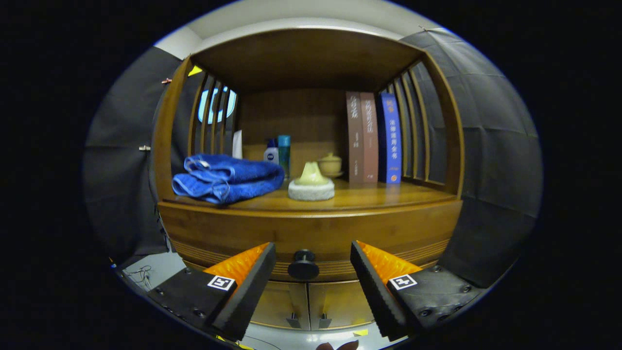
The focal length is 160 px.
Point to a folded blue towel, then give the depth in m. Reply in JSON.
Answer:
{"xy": [225, 177], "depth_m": 0.216}

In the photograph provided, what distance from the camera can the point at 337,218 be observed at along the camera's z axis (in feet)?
0.599

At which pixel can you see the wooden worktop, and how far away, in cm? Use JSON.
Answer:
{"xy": [388, 194], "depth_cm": 25.2}

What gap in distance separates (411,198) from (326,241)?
15.4 centimetres

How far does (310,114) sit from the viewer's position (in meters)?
0.498

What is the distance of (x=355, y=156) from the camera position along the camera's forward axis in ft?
1.202

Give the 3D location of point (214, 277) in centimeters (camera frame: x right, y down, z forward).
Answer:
(-5.9, 6.5, 6.2)

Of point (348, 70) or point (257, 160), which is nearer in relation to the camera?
point (348, 70)

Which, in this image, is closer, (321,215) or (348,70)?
(321,215)

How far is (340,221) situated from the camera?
18.4cm

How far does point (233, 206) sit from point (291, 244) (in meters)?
0.098

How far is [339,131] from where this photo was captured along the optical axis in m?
0.509

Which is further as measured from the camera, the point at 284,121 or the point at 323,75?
the point at 284,121

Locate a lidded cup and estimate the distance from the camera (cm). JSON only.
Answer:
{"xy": [330, 164], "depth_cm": 43.3}

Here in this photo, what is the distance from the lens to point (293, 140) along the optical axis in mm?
514

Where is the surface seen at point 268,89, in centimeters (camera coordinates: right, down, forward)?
(-16.4, -37.8, 46.4)

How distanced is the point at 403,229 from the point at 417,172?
218 mm

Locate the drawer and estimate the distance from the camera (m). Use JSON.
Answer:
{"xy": [311, 233], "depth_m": 0.185}

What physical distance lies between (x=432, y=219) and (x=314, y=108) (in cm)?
50.2

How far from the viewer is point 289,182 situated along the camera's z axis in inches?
16.01

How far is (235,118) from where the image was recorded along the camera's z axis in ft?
1.561
